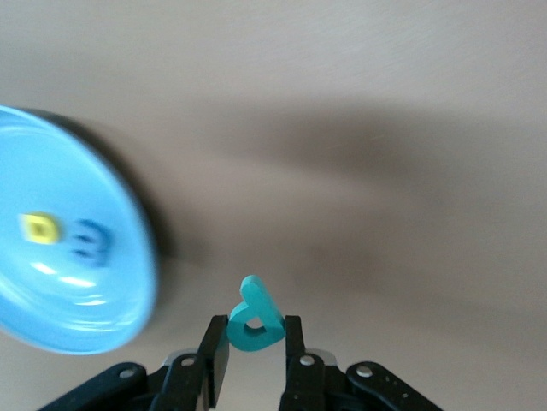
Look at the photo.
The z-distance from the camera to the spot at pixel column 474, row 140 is 0.17 m.
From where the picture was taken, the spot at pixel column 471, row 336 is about 0.22 m away.
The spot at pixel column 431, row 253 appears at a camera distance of 0.20 m.
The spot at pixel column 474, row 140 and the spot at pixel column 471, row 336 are 0.13 m apart.
